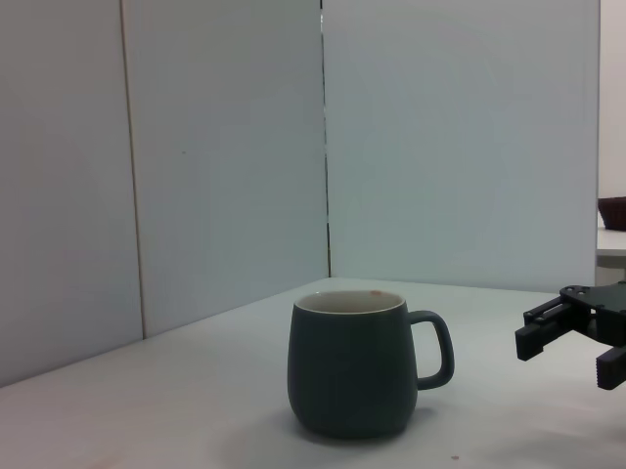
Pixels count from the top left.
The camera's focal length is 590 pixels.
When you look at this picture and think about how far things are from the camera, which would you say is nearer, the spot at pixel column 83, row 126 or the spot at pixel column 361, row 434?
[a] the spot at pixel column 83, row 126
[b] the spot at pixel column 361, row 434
b
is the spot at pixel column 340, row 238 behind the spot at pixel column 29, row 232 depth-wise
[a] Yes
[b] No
a
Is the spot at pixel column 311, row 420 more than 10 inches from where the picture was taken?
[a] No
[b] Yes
b
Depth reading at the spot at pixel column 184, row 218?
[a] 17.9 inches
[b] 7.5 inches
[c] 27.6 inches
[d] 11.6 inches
c
